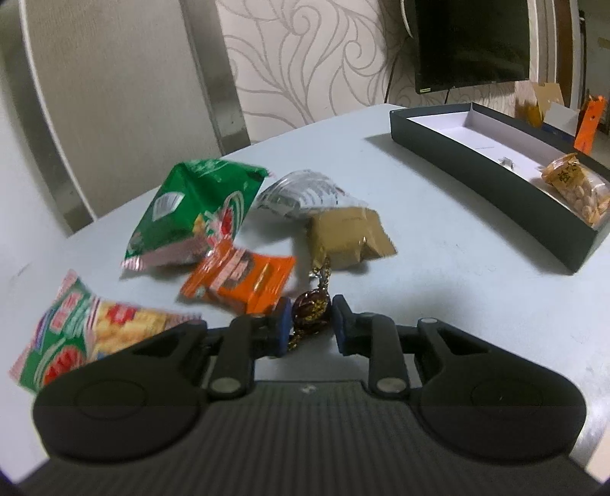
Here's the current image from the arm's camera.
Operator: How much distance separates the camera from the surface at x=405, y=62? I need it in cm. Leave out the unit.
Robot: 63.5
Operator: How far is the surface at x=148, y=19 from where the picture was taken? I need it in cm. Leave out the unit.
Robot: 29.5
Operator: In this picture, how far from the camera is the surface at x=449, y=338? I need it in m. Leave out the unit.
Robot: 0.082
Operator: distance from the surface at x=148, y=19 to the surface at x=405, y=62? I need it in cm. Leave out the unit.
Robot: 63.5
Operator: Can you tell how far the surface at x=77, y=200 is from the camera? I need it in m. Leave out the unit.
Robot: 0.371
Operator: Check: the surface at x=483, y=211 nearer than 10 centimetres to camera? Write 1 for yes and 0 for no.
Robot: 0
